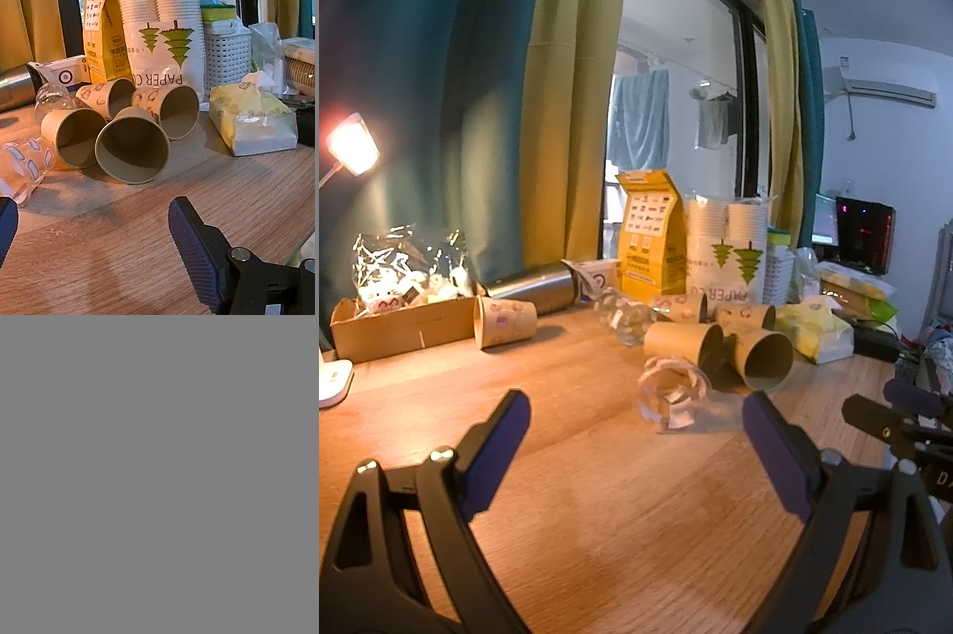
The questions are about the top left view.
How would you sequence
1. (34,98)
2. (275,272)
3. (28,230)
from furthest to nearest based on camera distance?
1. (34,98)
2. (28,230)
3. (275,272)

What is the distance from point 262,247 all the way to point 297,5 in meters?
1.105

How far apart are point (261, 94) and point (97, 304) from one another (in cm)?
28.7

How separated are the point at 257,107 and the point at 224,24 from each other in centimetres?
19.1

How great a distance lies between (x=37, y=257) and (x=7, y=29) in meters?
0.504

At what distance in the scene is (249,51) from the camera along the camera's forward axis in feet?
1.531

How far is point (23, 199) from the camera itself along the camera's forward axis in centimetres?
24.7

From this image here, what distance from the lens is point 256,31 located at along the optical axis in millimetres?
446

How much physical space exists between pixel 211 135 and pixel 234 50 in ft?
0.603

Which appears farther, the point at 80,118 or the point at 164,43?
the point at 164,43

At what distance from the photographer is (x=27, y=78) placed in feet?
1.628

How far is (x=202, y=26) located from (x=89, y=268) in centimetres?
39.9

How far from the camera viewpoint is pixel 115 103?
0.398 m

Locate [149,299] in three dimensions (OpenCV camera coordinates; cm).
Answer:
(0.0, 9.8, 16.9)

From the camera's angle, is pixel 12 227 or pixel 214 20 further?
pixel 214 20

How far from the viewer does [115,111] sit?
397mm

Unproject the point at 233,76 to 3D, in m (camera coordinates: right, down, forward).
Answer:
(0.146, -0.143, 0.468)

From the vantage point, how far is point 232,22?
413mm

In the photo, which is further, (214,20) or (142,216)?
(214,20)

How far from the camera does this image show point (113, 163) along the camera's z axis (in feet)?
0.977

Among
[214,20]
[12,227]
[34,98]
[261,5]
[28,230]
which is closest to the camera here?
[12,227]

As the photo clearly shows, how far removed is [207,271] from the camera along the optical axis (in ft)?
0.268

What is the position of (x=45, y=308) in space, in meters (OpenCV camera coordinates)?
(-0.071, 0.109, 0.155)
